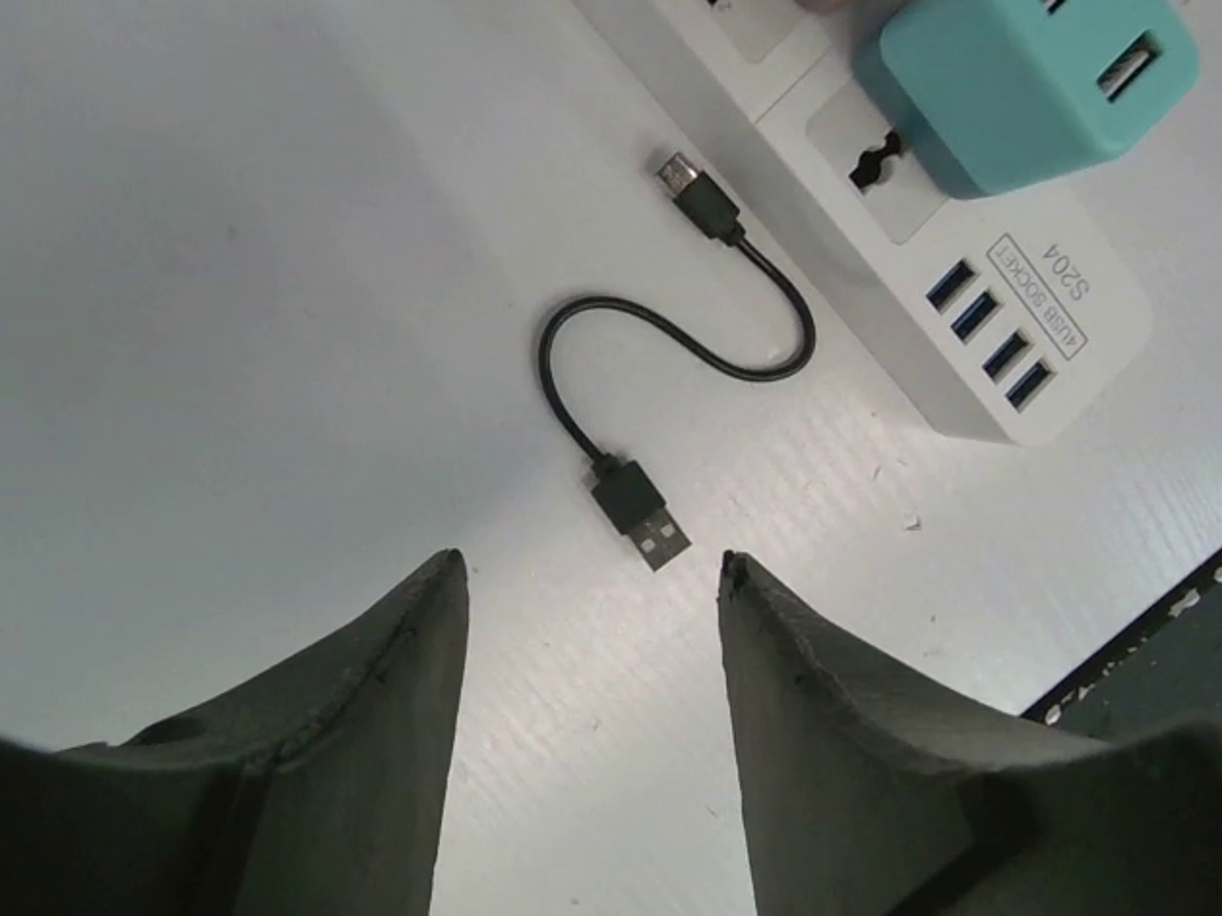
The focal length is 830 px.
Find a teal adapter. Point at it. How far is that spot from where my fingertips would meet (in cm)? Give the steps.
Where the fingertips would meet: pixel (592, 567), depth ~ 14.9 cm
Teal adapter: pixel (1021, 88), depth ~ 14.0 cm
Ahead = object depth - fingertip depth = 14.0 - 14.9 = -0.9 cm
Right of the fingertips ~ 7.3 cm
Down from the fingertips ~ -8.2 cm
Distance = sqrt(ahead**2 + right**2 + down**2) = sqrt((-0.9)**2 + 7.3**2 + (-8.2)**2) = 11.0 cm
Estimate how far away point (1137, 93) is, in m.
0.137
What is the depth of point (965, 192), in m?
0.176
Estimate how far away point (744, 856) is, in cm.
23.2
